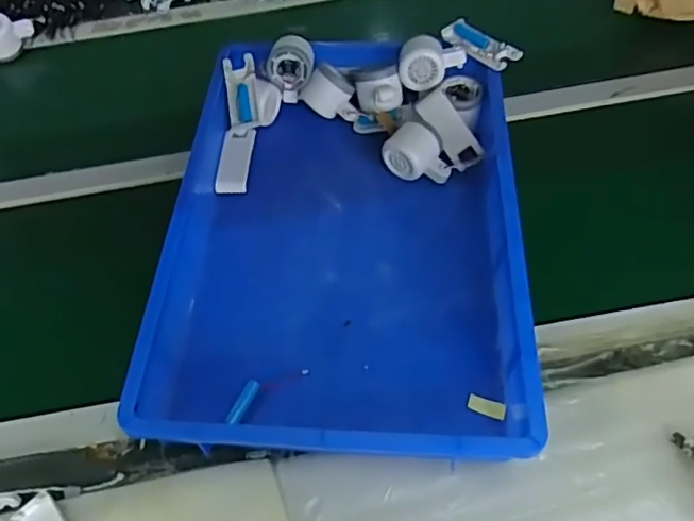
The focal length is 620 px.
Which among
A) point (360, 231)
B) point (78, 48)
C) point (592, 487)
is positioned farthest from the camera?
point (78, 48)

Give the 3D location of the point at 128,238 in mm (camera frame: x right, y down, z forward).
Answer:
(-362, -36, 1008)

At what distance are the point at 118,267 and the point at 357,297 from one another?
1.656 ft

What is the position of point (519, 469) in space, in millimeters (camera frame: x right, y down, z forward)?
(152, 185, 557)

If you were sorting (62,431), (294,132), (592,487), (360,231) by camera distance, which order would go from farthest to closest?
(294,132)
(360,231)
(62,431)
(592,487)

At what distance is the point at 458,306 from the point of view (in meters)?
0.659

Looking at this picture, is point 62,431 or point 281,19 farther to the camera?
point 281,19

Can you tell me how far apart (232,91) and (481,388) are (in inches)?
18.82

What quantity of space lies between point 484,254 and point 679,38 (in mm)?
506

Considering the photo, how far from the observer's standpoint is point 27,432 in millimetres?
604

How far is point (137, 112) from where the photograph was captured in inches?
40.25

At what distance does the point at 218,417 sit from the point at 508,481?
27.0 cm

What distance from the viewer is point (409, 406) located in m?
0.598

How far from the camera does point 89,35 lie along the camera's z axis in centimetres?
99.3

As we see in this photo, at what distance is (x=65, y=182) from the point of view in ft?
2.703

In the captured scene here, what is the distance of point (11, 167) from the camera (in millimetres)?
926

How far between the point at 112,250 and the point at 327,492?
611 mm

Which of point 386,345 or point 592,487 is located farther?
point 386,345

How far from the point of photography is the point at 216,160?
770mm

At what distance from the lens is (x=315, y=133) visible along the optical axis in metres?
0.816

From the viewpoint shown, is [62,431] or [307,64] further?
[307,64]

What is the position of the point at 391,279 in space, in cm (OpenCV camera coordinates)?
(4.9, 2.1, 68.8)

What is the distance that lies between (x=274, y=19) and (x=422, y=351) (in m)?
0.644
